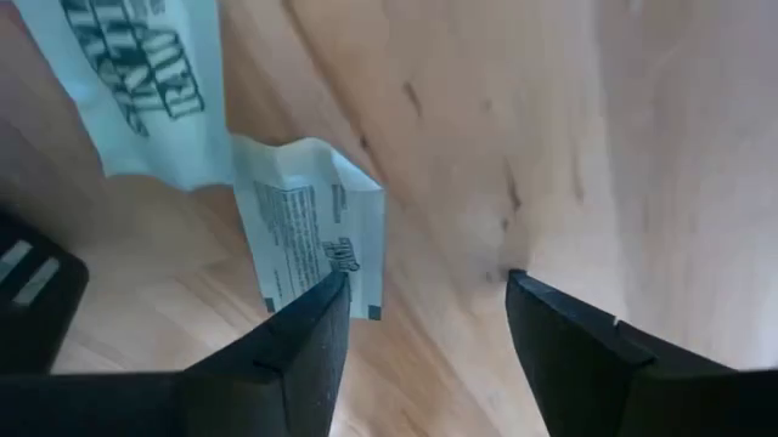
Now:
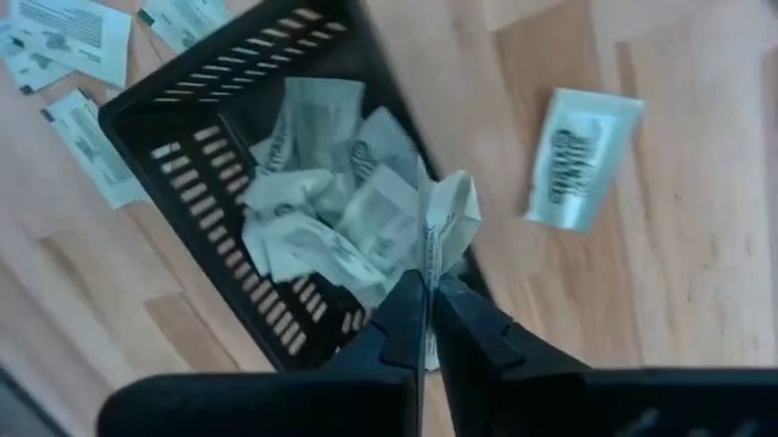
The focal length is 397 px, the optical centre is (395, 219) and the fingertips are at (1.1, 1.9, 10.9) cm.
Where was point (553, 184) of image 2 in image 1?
[115, 91]
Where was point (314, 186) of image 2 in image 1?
out of view
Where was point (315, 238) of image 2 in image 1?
out of view
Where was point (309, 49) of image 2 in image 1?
out of view
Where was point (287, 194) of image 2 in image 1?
out of view
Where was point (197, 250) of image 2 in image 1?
out of view
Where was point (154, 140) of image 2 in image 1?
out of view
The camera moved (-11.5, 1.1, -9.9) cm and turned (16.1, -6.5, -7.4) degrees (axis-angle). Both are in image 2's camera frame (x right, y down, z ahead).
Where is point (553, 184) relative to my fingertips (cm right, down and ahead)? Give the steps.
In image 1: (115, 91)
Lens distortion: small
Corrected for the turn = (115, 91) rotated by (-16.1, 6.5, 7.4) degrees = (200, 183)
Parallax in x = 200 − 553 = -353 px
Pixels from centre = 200 − 395 = -195 px
Depth = (focal length × move right − pixels from centre × move ahead) ÷ parallax = (397 × (-11.5) − (-195) × (-9.9)) ÷ (-353) = (-4565.5 − 1930.5) ÷ (-353) = -6496 ÷ (-353) = 18.4 cm
Right of the camera = (x − centre x) × depth ÷ focal length = (553 − 395) × 18.4 ÷ 397 = 7.3 cm
Down from the camera = (y − centre y) × depth ÷ focal length = (184 − 219) × 18.4 ÷ 397 = -1.6 cm
Offset = (right, down, depth) − fingertips = (7.3, -1.6, 18.4) − (1.1, 1.9, 10.9) = (6.2, -3.5, 7.5) cm
Is that point where the fingertips would close? no
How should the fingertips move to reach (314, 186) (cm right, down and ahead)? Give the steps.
In image 1: out of view, so can't triangulate
Estimated depth ≈ 18.4 cm
Right of the camera = (x − centre x) × depth ÷ focal length = (314 − 395) × 18.4 ÷ 397 = -3.8 cm
Down from the camera = (y − centre y) × depth ÷ focal length = (186 − 219) × 18.4 ÷ 397 = -1.5 cm
Offset = (right, down, depth) − fingertips = (-3.8, -1.5, 18.4) − (1.1, 1.9, 10.9) = (-4.9, -3.4, 7.5) cm
Is that point where the fingertips would close? no
